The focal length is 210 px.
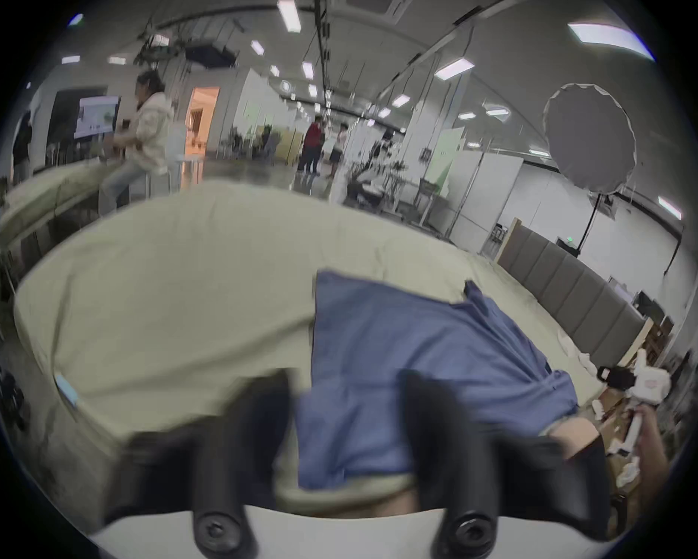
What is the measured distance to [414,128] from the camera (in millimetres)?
4909

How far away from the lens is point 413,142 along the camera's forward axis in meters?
5.119

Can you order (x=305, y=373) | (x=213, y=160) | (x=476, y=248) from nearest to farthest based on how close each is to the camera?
(x=305, y=373)
(x=476, y=248)
(x=213, y=160)

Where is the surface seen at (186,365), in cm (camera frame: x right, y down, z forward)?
(-19.6, 10.4, 19.3)

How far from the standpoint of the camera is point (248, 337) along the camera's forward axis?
0.881ft

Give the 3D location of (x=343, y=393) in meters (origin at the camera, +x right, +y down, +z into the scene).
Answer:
(-0.007, 0.147, 0.248)

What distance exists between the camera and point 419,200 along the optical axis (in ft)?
15.040

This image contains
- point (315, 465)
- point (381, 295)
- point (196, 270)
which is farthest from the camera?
point (381, 295)

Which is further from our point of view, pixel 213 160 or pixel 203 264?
pixel 213 160

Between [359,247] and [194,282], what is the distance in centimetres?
51.7

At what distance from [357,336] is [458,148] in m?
4.722

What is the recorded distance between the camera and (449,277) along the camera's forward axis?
77.8 cm

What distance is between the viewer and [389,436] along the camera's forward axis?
0.208 metres

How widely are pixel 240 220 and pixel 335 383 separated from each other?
569 millimetres

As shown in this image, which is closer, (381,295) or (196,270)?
(196,270)

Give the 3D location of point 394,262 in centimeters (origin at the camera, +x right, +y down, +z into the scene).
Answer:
(15.4, -5.7, 70.0)

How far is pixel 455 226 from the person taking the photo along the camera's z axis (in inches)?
131.84

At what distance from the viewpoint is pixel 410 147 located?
5.215 m

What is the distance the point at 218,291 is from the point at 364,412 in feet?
0.965

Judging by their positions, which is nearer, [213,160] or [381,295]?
[381,295]

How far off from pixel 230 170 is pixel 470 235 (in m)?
5.011

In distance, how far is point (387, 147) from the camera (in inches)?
139.15

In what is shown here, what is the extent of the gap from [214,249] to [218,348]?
0.906ft
